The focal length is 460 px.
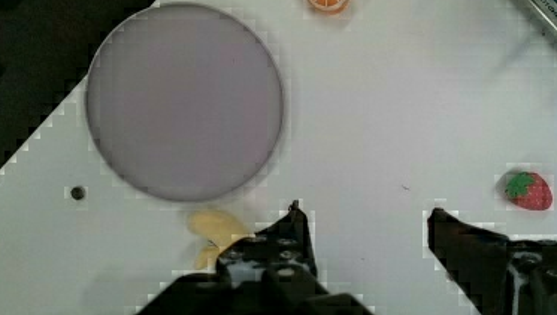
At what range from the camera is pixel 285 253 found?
125 millimetres

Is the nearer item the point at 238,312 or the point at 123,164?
the point at 238,312

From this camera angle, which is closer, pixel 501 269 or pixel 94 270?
pixel 501 269

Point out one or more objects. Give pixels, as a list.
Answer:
- table [374, 112]

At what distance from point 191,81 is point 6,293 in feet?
1.061

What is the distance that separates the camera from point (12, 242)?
0.535m

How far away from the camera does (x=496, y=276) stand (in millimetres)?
134

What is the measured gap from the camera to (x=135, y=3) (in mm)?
1235

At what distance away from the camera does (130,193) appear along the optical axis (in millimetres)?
538

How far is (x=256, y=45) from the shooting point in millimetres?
521

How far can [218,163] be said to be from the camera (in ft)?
1.703

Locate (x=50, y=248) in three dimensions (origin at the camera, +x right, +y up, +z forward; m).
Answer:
(-0.263, -0.105, 0.536)

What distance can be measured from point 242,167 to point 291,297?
42.6 cm

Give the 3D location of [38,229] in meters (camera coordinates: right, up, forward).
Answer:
(-0.276, -0.082, 0.535)

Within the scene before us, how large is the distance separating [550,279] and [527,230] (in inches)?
19.39

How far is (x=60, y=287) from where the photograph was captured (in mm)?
537

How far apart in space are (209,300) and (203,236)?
442mm

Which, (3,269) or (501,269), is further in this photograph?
(3,269)
